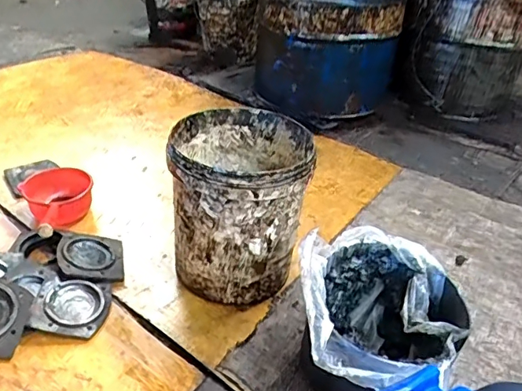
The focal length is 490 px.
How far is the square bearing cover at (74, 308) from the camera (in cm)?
100.6
